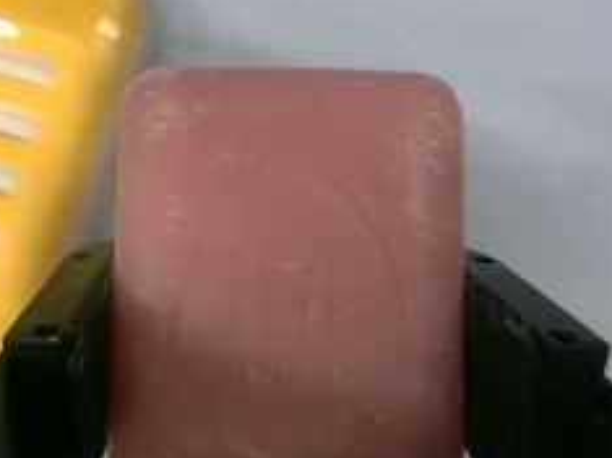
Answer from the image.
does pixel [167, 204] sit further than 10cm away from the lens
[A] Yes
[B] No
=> B
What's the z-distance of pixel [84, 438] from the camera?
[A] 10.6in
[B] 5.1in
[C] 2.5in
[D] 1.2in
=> C
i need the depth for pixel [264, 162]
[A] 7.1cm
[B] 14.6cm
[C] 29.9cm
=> A
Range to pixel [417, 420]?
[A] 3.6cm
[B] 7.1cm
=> B
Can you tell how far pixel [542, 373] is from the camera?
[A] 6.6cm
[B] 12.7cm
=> A
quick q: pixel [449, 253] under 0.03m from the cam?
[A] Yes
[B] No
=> B
